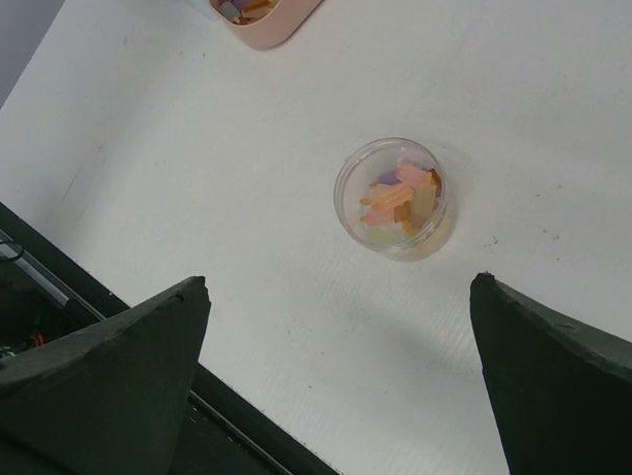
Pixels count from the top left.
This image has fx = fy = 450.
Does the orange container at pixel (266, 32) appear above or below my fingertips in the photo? Above.
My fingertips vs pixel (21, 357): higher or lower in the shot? Higher.
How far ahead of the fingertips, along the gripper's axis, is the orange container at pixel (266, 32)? 0.348 m.
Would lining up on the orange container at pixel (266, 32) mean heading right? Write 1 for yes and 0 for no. 0
